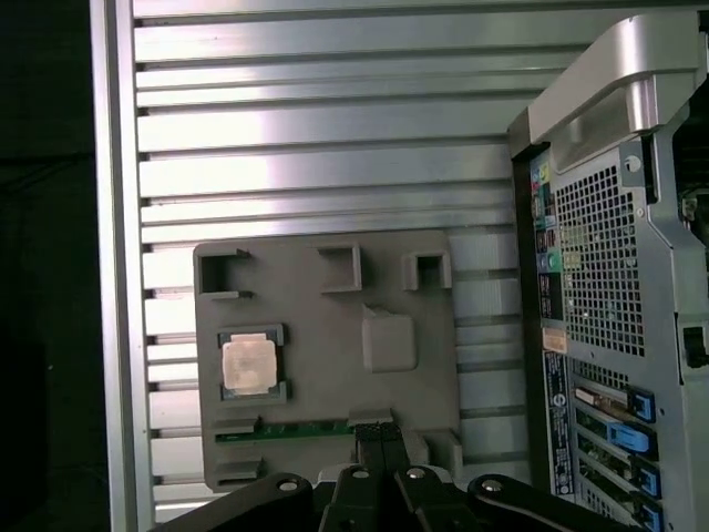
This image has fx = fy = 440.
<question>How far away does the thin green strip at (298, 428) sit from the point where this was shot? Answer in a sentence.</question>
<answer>The depth of the thin green strip at (298, 428) is 357 mm.</answer>
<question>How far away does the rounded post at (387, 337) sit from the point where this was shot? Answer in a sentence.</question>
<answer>The depth of the rounded post at (387, 337) is 234 mm.</answer>
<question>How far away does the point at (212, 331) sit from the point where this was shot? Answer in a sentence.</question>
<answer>The depth of the point at (212, 331) is 371 mm.</answer>
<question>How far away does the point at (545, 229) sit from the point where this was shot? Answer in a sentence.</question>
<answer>The depth of the point at (545, 229) is 348 mm.</answer>
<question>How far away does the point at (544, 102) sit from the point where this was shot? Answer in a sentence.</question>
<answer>The depth of the point at (544, 102) is 305 mm.</answer>
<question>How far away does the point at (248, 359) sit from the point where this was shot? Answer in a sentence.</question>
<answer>The depth of the point at (248, 359) is 356 mm.</answer>
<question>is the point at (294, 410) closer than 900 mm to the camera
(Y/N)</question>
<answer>Y</answer>
